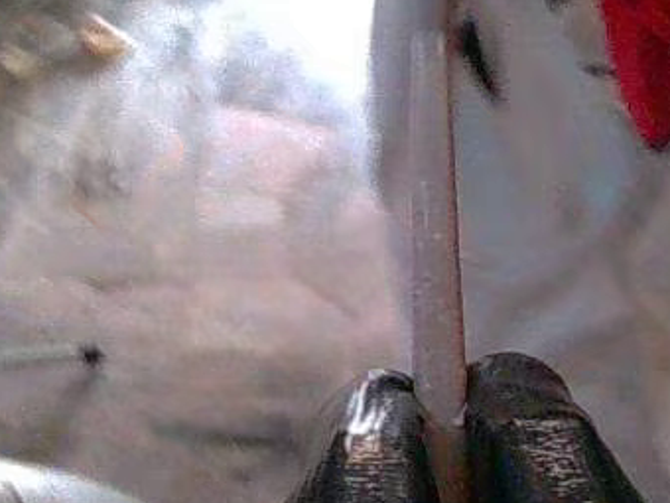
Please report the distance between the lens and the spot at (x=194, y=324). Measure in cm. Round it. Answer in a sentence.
Along the camera's viewing axis, the spot at (x=194, y=324) is 119 cm out.
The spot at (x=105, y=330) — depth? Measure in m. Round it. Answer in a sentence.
The spot at (x=105, y=330) lies at roughly 1.24 m from the camera.
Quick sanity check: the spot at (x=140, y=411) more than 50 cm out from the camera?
yes
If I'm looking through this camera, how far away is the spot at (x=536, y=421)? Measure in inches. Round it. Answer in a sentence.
The spot at (x=536, y=421) sits 3 in from the camera.
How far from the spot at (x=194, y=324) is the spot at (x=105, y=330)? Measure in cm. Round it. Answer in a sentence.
The actual distance between the spot at (x=105, y=330) and the spot at (x=194, y=324) is close to 15 cm.
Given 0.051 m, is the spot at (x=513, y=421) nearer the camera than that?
no
